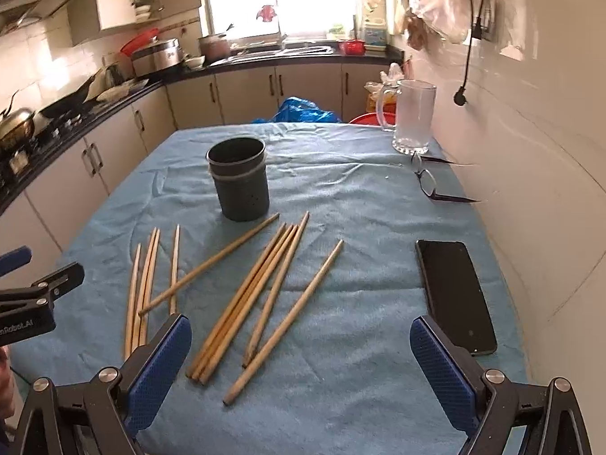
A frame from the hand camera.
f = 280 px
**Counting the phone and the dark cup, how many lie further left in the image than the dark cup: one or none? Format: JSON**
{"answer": "none"}

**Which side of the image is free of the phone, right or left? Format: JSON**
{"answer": "left"}

